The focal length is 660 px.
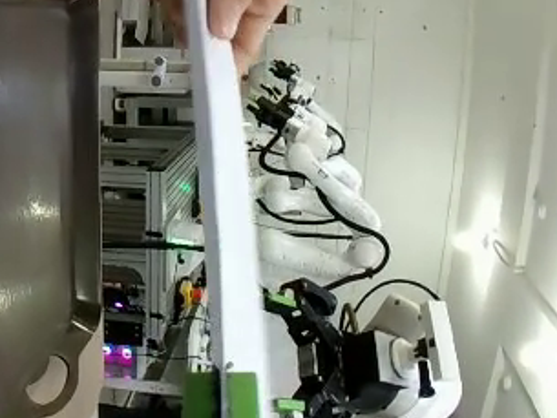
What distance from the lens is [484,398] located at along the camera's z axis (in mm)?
4069

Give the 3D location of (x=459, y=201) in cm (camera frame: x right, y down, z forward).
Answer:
(133.1, -5.7, 472.2)

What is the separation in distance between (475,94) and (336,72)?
97.3 centimetres

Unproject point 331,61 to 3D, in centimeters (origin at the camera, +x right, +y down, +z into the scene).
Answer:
(38.0, -102.5, 450.1)

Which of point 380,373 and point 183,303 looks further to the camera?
point 183,303

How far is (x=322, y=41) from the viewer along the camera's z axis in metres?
4.46

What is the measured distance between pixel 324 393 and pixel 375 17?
414.7 cm

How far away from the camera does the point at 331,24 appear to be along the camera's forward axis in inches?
173.86

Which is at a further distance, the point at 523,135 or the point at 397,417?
the point at 523,135

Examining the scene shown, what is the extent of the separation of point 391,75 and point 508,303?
175.5 centimetres

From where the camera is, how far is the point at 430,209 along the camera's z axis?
4.76m

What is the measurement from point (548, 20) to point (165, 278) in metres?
2.36

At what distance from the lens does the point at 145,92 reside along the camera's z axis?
131.92 inches

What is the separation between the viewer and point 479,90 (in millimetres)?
4269

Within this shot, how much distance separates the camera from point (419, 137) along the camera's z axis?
15.161 feet

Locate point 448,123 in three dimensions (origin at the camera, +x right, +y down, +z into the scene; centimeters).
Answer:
(121.6, -60.8, 457.1)

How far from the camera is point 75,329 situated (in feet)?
2.31

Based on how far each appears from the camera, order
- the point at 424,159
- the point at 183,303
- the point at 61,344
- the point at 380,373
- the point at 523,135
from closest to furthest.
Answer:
the point at 380,373 → the point at 61,344 → the point at 183,303 → the point at 523,135 → the point at 424,159

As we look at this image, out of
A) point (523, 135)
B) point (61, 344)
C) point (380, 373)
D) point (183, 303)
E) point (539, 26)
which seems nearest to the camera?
point (380, 373)

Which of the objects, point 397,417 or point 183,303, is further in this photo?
point 183,303

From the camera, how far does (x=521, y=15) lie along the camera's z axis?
11.620ft

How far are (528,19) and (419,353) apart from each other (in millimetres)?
3362

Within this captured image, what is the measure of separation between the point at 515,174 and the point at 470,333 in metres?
1.24
